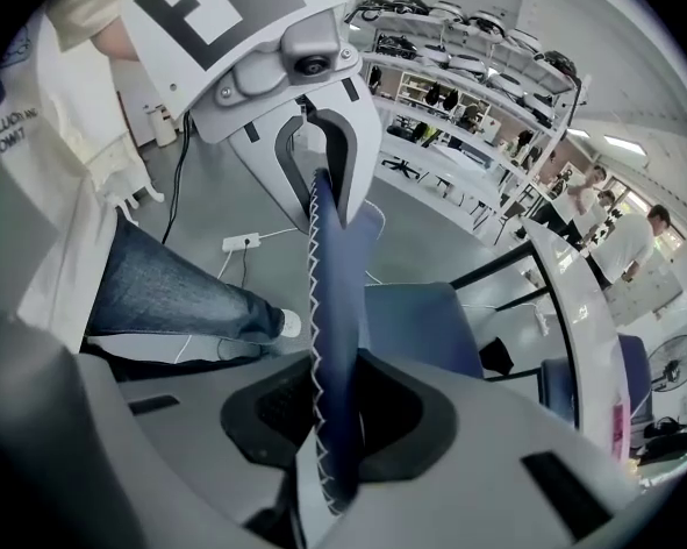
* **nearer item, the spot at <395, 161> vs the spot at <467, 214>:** the spot at <467, 214>
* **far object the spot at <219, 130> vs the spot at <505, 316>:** the spot at <505, 316>
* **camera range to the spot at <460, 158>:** 1.86 m
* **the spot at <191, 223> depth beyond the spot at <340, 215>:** 1.02 m
